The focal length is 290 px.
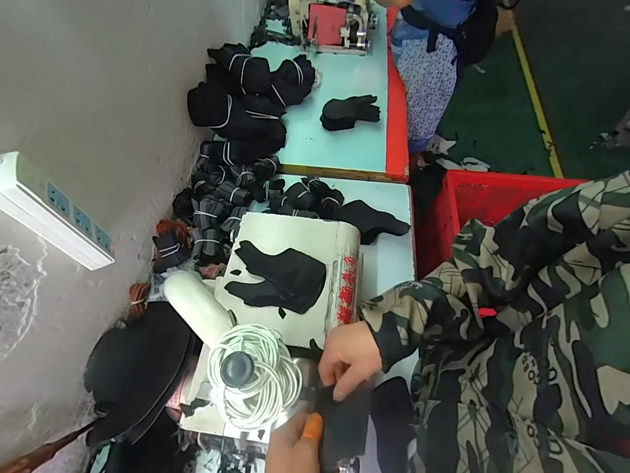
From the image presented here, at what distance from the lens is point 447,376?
1.156ft

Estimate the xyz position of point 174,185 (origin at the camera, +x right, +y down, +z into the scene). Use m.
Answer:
(-0.316, -0.114, 0.648)

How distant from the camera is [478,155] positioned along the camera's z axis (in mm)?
1913

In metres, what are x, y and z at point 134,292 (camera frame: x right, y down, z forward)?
(-0.328, 0.101, 0.526)

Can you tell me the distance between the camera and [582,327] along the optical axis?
210mm

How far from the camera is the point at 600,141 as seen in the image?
1777 millimetres

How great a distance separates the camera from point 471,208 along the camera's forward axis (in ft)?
3.67

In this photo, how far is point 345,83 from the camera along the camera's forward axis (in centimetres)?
98.0

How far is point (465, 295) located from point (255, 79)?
746mm

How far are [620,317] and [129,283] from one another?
25.18 inches

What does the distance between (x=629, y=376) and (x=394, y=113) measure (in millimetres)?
948

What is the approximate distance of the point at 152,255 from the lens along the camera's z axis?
0.59 meters

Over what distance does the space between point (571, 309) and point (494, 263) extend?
0.399 feet

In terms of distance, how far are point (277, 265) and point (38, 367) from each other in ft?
1.10

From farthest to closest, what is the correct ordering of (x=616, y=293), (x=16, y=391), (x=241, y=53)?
(x=241, y=53) > (x=16, y=391) > (x=616, y=293)

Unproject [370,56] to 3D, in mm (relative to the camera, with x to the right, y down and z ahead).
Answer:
(193, -627, 1007)

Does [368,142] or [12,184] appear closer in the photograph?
[12,184]

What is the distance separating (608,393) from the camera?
17.7 centimetres

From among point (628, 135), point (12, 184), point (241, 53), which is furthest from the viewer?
point (628, 135)

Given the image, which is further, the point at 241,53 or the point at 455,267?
the point at 241,53

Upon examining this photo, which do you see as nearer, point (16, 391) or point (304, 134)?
point (16, 391)

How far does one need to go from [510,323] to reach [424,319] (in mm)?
107

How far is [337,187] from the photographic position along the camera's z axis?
2.441ft
